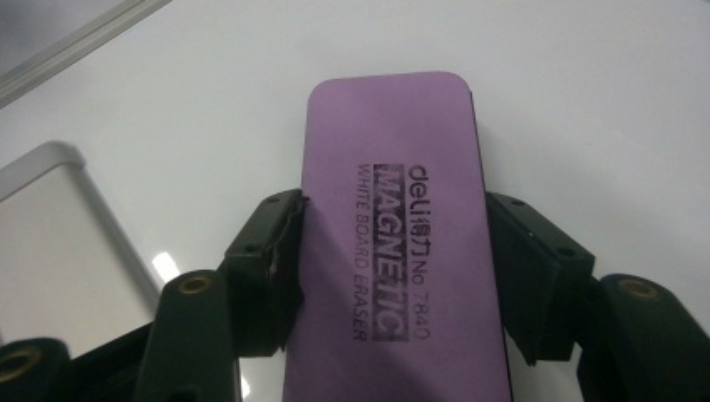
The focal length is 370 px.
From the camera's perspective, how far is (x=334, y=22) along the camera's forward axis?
0.168m

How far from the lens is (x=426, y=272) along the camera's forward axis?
0.079 m

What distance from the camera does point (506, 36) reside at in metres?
0.154

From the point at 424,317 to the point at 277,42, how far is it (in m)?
0.142

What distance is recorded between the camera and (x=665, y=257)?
0.113m

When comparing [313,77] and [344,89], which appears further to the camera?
[313,77]

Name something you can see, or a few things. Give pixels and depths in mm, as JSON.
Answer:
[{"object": "purple eraser", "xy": [394, 243], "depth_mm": 82}]

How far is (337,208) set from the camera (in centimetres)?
8.7

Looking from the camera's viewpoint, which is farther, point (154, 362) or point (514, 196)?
point (514, 196)

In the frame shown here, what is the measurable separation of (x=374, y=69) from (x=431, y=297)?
0.357 ft

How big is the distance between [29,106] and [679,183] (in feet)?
0.875

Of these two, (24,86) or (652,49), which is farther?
(24,86)

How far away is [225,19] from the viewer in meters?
0.177

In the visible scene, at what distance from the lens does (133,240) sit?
0.135 m

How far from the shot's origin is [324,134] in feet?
0.310

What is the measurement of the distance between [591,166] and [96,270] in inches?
6.94

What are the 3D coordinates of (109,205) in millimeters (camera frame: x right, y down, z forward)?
(-96, 2, 142)

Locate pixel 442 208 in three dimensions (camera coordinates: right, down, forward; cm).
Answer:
(2.0, 0.2, 8.3)
